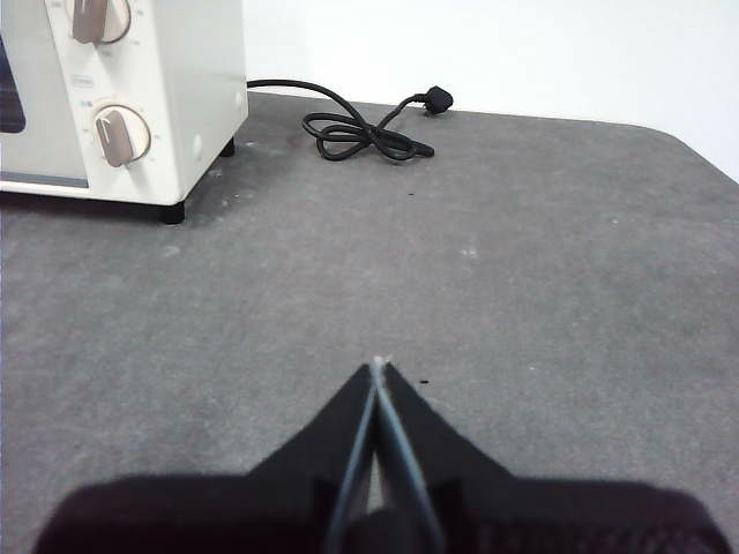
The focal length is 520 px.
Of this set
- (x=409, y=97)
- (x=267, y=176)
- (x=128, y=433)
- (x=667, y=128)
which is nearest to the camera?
(x=128, y=433)

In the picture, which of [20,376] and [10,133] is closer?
[20,376]

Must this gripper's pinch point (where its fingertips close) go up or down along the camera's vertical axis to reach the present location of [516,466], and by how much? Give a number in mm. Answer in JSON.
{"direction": "down", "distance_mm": 66}

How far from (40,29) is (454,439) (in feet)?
1.153

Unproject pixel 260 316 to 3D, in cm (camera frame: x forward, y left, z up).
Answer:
(32.5, 7.4, -2.6)

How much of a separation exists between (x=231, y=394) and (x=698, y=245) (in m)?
0.406

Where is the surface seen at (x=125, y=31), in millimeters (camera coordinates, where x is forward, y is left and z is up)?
(307, 149, 144)

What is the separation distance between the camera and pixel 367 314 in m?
0.336

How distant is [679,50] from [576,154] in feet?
0.731

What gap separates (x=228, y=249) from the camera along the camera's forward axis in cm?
38.3

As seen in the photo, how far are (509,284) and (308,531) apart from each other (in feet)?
1.123

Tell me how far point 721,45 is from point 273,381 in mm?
725

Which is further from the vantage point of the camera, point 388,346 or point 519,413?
point 388,346

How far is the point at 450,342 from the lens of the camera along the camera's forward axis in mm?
321

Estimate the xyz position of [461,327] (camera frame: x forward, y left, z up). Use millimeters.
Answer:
(334, -53, -33)

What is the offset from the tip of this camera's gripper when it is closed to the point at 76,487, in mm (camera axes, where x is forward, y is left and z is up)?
(88, 128, -64)

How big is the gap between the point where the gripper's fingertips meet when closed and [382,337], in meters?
0.185

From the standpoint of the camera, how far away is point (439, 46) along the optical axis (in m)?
0.684

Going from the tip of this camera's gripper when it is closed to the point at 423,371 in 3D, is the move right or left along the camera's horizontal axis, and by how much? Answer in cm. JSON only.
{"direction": "right", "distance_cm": 2.5}

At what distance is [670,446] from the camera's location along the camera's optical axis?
0.269 m

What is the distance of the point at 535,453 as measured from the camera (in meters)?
0.258

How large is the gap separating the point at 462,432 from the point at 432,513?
203 mm

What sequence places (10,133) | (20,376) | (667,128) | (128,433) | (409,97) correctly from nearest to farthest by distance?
(128,433), (20,376), (10,133), (409,97), (667,128)

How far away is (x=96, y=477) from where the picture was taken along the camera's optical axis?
227 mm

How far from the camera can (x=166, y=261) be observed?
14.34 inches

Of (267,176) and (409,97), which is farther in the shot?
(409,97)

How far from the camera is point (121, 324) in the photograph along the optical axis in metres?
0.307
